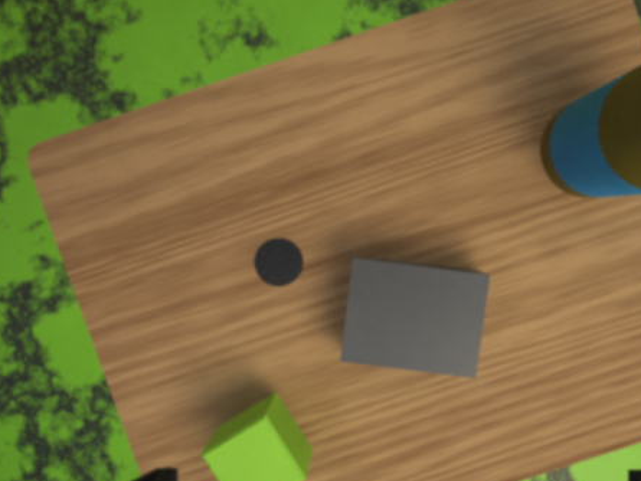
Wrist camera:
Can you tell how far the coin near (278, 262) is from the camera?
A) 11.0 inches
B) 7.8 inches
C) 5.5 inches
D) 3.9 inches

A

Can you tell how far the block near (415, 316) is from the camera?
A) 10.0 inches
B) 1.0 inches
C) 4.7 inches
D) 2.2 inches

A

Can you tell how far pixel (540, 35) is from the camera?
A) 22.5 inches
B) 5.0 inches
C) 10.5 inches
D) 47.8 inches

C

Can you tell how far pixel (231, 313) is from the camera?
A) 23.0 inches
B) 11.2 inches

B

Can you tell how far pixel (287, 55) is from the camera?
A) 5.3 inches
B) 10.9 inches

B

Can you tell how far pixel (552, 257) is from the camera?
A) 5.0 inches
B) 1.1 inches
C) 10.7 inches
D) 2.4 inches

C

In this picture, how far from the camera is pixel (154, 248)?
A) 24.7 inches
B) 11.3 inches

B

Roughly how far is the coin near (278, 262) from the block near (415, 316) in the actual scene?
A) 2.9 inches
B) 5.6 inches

A

